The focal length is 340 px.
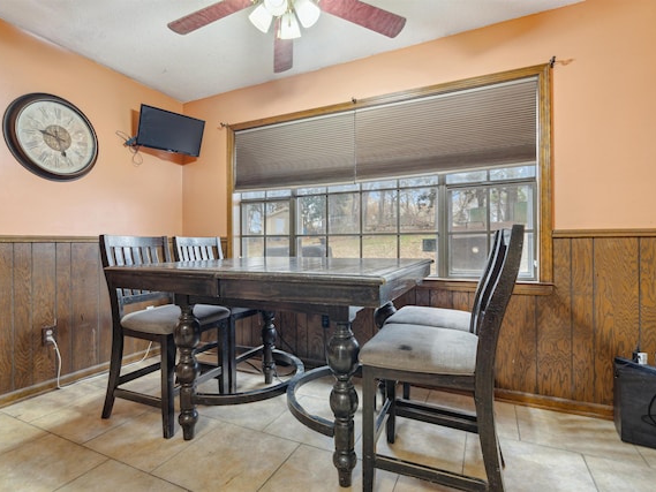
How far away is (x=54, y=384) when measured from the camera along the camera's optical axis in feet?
7.29

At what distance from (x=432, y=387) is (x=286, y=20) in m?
2.38

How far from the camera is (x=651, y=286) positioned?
1.87 metres

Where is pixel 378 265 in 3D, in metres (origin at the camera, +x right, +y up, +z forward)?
(0.23, -0.09, 1.56)

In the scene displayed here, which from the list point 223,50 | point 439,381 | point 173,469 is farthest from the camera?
point 223,50

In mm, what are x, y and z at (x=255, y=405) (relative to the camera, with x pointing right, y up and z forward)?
(-450, -980, 2056)

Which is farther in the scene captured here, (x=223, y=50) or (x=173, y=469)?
(x=223, y=50)

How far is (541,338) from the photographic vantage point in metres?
2.07

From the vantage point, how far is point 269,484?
1.36m

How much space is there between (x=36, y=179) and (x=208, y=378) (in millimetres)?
1772

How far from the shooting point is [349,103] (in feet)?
8.47

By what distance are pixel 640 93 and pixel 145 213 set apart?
11.5ft

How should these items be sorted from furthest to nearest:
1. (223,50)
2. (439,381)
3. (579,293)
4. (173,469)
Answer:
1. (223,50)
2. (579,293)
3. (173,469)
4. (439,381)

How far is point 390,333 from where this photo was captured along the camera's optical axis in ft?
4.77

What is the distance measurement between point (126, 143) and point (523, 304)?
319cm

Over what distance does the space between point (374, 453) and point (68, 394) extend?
6.79 ft

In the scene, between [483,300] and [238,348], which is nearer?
[483,300]

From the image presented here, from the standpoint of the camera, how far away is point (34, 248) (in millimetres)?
2157

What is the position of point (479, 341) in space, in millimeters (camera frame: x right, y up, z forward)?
(518, -329, 1173)

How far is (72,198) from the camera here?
239cm

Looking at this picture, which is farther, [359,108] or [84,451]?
[359,108]

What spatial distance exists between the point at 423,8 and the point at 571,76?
3.13 feet

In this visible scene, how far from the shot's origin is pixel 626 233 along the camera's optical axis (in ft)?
6.23
